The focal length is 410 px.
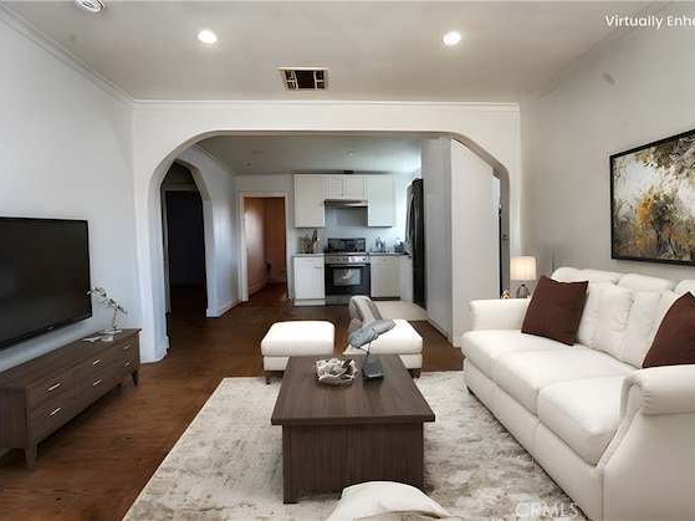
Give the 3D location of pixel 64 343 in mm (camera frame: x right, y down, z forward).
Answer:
(-2002, 588, 2944)

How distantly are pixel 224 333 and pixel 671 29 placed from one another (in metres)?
5.11

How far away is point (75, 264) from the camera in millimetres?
2959

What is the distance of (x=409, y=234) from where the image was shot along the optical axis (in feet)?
21.6

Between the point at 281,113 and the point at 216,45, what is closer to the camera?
the point at 216,45

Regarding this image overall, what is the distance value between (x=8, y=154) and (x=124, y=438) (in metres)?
1.83

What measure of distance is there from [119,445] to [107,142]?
2.51m

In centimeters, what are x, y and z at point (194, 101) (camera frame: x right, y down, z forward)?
(-147, -154, 400)

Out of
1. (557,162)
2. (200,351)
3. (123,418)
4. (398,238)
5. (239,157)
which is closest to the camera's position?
(123,418)

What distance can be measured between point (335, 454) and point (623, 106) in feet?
9.25

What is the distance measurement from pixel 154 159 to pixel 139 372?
2031 millimetres

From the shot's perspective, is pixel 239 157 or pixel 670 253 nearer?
pixel 670 253

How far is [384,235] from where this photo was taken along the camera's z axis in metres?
8.57

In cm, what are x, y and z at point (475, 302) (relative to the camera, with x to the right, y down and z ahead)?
(98, 32, 316)

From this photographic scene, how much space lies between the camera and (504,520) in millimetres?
1722

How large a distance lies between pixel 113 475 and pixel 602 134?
12.2 feet

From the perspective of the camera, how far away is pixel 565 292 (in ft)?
8.95

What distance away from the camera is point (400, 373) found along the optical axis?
2388mm

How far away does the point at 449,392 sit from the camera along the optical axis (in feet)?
10.4

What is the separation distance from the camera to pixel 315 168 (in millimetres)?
7870

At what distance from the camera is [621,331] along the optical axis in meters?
2.33

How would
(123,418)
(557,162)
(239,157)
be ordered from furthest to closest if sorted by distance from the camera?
(239,157), (557,162), (123,418)
